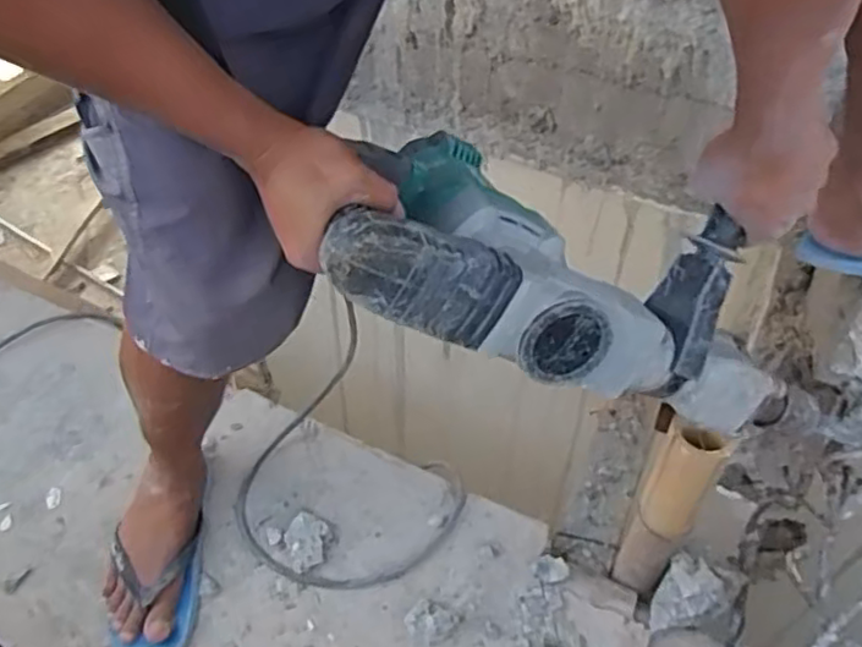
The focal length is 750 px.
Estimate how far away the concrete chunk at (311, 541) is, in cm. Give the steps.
Endpoints: (306, 510), (306, 573)
Real size ≈ 7.4 cm
Apparent size = 573 − 510 = 63 px
Depth = focal length × real size / apparent size = 750 × 7.4 / 63 = 88.1 cm
